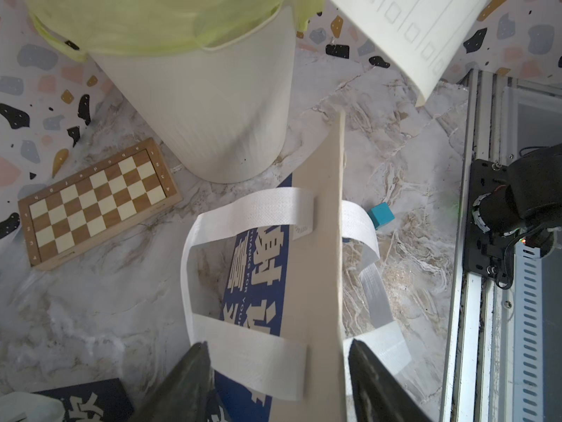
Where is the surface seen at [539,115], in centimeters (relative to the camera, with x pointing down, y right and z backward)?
(-17.5, 50.6, -47.3)

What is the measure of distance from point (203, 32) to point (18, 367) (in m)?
0.495

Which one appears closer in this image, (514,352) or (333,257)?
(333,257)

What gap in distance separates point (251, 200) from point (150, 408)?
0.119m

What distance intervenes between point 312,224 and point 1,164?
0.541 metres

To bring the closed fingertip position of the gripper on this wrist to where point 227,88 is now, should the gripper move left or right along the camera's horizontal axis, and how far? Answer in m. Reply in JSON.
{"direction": "left", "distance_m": 0.054}

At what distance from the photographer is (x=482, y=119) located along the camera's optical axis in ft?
1.541

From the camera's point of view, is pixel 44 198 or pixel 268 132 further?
pixel 44 198

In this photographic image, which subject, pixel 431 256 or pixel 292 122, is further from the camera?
pixel 292 122

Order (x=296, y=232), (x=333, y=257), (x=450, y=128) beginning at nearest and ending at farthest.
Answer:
(x=333, y=257), (x=296, y=232), (x=450, y=128)

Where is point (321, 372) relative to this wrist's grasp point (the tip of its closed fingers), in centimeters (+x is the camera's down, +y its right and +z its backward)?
(1.4, 1.8, -1.0)

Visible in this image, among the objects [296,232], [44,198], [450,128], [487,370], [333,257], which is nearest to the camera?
[333,257]

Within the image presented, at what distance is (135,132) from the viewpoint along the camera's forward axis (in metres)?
0.475

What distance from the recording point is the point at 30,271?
1.255ft

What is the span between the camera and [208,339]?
163mm

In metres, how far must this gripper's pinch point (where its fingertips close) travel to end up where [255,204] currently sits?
0.092

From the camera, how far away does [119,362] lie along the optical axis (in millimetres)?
338

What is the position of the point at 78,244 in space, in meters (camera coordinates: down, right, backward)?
(0.049, -0.318, -0.369)

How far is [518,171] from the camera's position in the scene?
0.311m

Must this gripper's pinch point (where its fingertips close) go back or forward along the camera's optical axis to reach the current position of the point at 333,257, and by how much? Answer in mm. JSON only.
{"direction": "forward", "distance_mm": 20}

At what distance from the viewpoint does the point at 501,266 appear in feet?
1.195

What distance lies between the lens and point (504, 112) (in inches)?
18.69

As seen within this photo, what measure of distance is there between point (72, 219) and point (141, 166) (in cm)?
13.2

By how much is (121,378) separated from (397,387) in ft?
1.350

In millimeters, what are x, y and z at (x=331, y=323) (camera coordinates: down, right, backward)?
(48, 23, -105)

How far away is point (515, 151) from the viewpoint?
44.6 cm

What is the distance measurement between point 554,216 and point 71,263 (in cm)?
68.9
